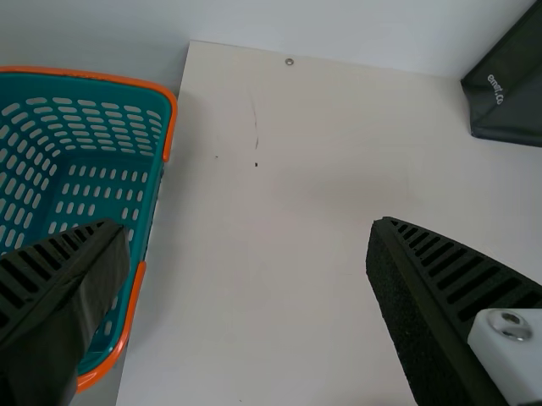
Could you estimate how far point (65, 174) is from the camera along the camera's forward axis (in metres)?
0.585

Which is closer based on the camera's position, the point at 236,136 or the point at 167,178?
the point at 167,178

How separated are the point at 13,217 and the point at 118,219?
0.146 metres

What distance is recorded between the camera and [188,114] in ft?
1.627

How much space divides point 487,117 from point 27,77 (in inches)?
27.59

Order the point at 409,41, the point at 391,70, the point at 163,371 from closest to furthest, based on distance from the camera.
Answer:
the point at 163,371
the point at 409,41
the point at 391,70

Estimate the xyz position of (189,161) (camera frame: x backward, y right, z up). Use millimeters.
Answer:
(-465, -115, 50)

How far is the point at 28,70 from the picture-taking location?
444 millimetres

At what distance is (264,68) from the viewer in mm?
553

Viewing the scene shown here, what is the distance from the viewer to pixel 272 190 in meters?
0.466

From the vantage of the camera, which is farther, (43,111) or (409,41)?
(409,41)

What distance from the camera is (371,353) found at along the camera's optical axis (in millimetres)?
398

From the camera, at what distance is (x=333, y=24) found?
0.521 m

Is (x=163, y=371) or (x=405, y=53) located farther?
(x=405, y=53)

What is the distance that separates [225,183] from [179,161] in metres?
0.072

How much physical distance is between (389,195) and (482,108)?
24.8 cm

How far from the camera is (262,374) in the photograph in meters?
0.372

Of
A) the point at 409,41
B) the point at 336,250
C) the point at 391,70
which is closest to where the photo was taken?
the point at 336,250

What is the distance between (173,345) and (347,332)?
0.679ft

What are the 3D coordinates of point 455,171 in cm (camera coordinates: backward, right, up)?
(-52.6, 29.5, 4.2)

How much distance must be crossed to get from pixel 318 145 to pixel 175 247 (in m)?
0.257

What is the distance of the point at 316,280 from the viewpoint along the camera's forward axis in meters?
0.424

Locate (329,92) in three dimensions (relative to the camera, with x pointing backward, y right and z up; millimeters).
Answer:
(-552, 97, 176)
